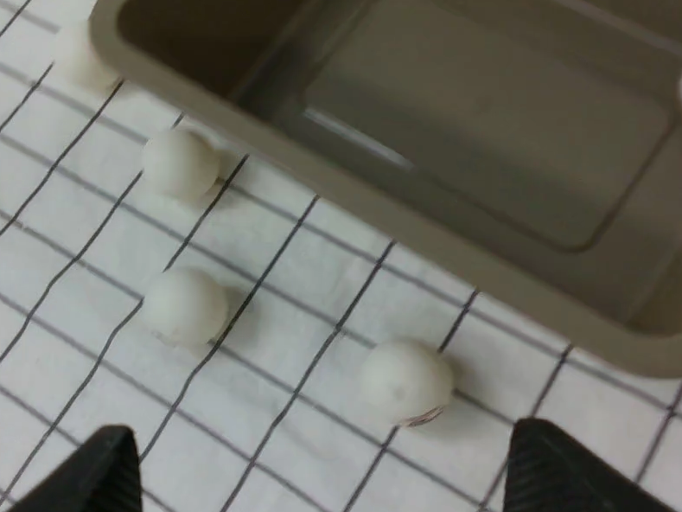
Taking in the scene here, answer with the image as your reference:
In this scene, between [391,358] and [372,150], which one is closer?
[391,358]

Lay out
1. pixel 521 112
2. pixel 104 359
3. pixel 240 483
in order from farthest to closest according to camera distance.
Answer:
pixel 521 112
pixel 104 359
pixel 240 483

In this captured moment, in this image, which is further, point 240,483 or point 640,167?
point 640,167

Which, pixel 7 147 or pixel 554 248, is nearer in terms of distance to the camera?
pixel 554 248

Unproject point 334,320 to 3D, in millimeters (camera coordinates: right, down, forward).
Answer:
(-3, 34, 414)

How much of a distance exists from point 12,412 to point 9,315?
0.192 ft

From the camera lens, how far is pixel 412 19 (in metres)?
0.492

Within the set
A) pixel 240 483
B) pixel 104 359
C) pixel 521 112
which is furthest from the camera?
pixel 521 112

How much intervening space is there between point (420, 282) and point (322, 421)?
9.1 cm

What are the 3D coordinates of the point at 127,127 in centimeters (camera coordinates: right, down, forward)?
(-13.4, -8.1, 48.9)

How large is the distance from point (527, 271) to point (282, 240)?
13.3 cm

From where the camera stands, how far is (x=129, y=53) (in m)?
0.391

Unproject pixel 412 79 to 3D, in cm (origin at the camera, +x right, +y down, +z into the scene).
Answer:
(4.3, -10.7, 48.0)

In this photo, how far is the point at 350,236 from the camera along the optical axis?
0.436m

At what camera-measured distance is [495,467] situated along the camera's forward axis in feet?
1.220

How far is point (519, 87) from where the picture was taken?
0.468 metres

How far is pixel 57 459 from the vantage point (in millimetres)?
395

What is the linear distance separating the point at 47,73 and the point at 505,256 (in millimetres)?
324

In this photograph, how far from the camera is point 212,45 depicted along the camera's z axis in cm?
46.6

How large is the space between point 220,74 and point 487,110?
16.1 centimetres

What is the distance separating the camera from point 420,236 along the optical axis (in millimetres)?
321

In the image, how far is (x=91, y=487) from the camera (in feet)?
0.302

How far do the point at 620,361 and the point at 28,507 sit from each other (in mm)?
251
